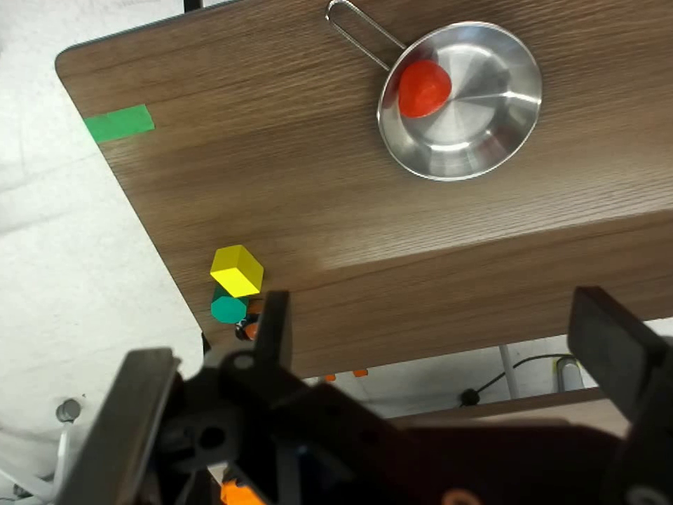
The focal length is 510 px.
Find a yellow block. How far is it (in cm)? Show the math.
Position in the image: (236, 271)
Opposite edges: (217, 250), (258, 292)
Apparent size = sqrt((258 - 217)**2 + (292 - 250)**2) = 59 px
True size ~ 6.2 cm
Distance = focal length * true size / apparent size = 510 * 6.2 / 59 = 53.6 cm
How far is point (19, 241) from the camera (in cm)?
132.1
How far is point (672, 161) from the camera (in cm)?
47.9
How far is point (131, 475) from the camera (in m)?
0.081
